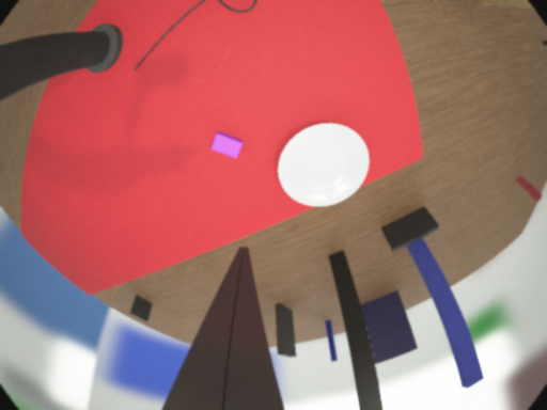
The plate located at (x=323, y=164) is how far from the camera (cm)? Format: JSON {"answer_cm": 35.2}
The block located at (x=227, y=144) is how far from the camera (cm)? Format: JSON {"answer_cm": 31.0}
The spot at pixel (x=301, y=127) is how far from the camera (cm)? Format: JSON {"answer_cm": 31.2}
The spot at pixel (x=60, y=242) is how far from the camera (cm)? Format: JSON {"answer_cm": 50.0}
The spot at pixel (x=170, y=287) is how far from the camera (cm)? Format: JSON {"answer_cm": 205.7}
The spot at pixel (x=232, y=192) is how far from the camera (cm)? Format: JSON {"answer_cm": 38.9}
